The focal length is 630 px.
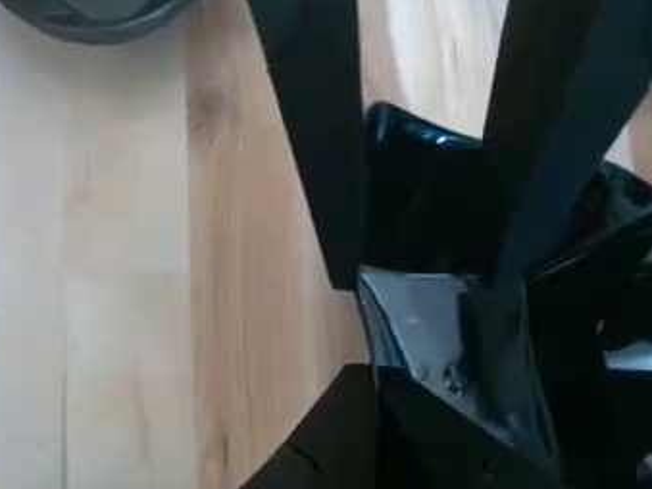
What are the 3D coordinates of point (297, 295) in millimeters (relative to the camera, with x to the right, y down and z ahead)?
(-11, 19, 228)

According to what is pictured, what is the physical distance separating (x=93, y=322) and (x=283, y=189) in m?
0.083

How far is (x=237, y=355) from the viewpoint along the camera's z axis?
221 millimetres

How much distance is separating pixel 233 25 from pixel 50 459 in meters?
0.171

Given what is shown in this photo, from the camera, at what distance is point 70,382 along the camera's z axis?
212 mm

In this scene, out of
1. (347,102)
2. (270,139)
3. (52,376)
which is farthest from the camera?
(270,139)

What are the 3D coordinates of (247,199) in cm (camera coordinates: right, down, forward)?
(-2.9, -1.6, 23.2)

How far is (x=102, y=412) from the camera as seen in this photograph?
212mm

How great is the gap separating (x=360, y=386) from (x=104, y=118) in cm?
17.4

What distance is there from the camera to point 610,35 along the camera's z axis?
0.073 m

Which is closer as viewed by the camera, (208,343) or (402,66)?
(208,343)

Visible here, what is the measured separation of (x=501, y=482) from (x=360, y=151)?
4.3cm

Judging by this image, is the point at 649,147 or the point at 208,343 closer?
the point at 208,343

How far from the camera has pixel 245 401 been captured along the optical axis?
0.219 meters

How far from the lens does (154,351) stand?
0.715ft

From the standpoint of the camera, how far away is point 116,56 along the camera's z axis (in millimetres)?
235

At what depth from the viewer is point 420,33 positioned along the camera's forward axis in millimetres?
253

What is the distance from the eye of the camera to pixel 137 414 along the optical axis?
213 mm

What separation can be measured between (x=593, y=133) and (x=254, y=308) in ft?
0.528

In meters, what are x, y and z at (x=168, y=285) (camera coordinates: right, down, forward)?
(-0.057, 0.015, 0.223)

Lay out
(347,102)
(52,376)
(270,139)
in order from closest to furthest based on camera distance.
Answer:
(347,102)
(52,376)
(270,139)

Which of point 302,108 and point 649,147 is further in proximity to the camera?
point 649,147

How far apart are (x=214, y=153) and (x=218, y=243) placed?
0.034 m
